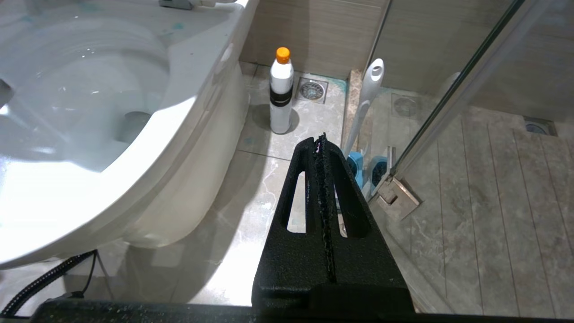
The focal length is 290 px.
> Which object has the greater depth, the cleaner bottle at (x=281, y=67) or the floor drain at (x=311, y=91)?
the floor drain
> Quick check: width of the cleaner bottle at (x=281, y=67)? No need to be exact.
0.06 m
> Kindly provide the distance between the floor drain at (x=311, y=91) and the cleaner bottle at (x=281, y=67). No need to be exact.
0.29 m
